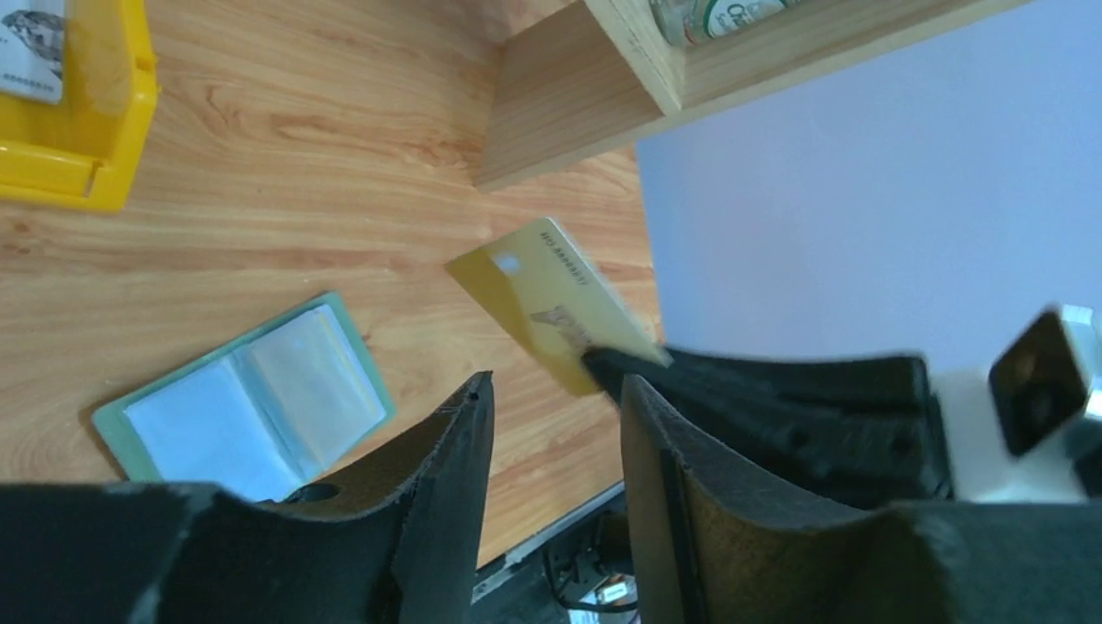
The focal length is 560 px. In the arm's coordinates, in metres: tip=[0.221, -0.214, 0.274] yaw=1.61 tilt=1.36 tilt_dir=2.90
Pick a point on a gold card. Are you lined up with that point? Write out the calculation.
Gold card: at (529, 278)
Going straight down, the gripper lands at: (170, 439)
Error right in the image ≈ 0.026 m
Error up in the image ≈ 0.046 m
Image right, in the arm's axes = (cos(yaw), sin(yaw)) = (cos(1.61), sin(1.61)) = (-0.039, 0.999)
Image up, in the arm's axes = (-sin(yaw), cos(yaw)) = (-0.999, -0.039)
Move = error right × image right + error up × image up = 0.026 × (-0.039, 0.999) + 0.046 × (-0.999, -0.039) = (-0.047, 0.024) m
Target = tip + move = (0.221, -0.214) + (-0.047, 0.024) = (0.174, -0.190) m
Length of the move = √((-0.047)² + 0.024²) = 0.053 m
Lined up (within 0.02 m)? 0.053 ≥ 0.02, so no
